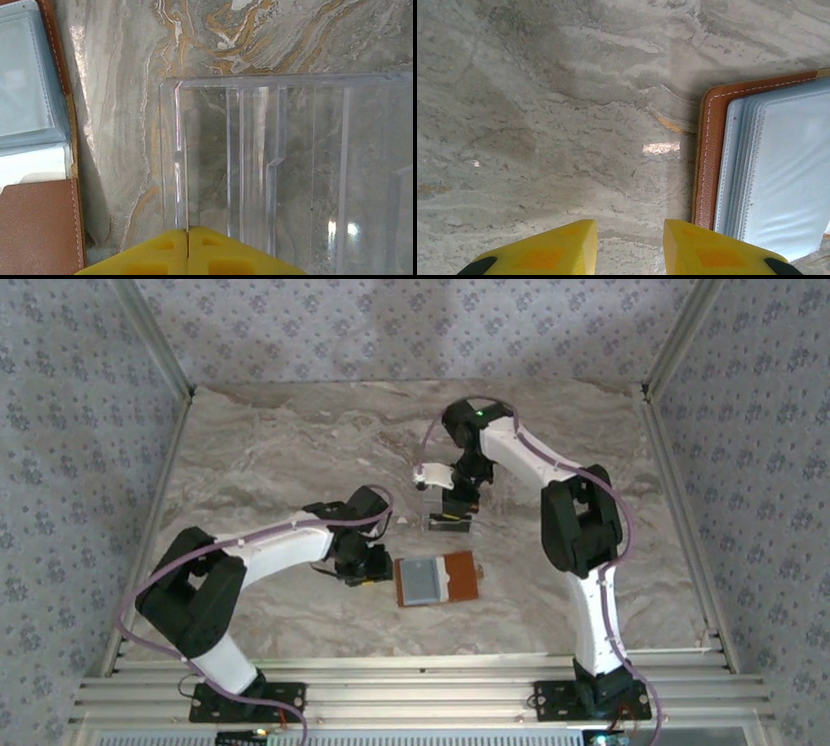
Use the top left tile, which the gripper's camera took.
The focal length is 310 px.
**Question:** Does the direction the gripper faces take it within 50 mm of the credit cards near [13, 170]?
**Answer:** no

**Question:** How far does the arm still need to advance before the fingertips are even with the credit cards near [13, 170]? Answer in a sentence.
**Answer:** The forward offset of the credit cards near [13, 170] from the gripper's fingertips along the approach axis is 66 mm.

